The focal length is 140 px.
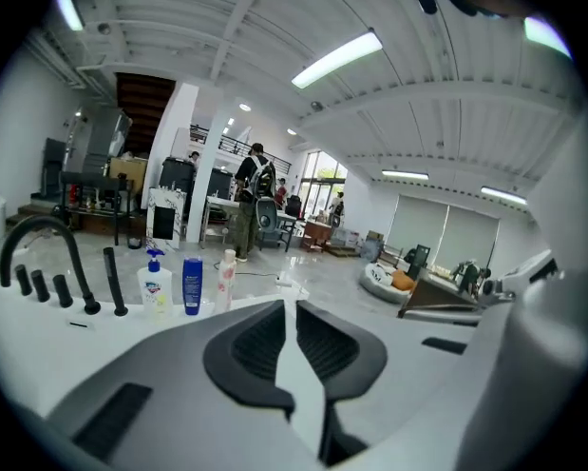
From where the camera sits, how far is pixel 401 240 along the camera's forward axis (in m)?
4.323

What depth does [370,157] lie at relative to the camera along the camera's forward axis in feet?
10.638

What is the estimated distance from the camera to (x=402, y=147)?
228.7 cm

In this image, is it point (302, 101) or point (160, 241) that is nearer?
point (160, 241)

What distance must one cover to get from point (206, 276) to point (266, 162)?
1628 millimetres

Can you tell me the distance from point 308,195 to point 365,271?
4.550 metres

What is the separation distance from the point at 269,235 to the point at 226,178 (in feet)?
4.754

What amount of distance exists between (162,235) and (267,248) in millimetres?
1885

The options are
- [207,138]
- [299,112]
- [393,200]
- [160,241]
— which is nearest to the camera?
[160,241]

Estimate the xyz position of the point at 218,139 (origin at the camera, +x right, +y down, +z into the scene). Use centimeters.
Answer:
(-118.9, -150.7, 182.3)

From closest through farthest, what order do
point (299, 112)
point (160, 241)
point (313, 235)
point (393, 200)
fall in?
point (160, 241)
point (299, 112)
point (313, 235)
point (393, 200)

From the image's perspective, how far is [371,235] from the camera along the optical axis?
15.905ft

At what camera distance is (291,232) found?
311.2 centimetres

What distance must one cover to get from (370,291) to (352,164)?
11.093 feet

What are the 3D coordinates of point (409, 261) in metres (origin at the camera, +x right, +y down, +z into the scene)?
(3.707, 0.839, 3.854)

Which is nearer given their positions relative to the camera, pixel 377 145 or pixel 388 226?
pixel 377 145

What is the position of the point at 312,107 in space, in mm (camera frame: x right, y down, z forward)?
(289, -1877, 1658)

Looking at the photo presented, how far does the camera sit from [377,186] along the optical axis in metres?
4.812

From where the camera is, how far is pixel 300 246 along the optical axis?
12.316ft

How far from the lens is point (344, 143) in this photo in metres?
3.053

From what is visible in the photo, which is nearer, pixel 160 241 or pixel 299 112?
pixel 160 241

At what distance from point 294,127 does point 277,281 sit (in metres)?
2.946

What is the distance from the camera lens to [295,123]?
2488 mm
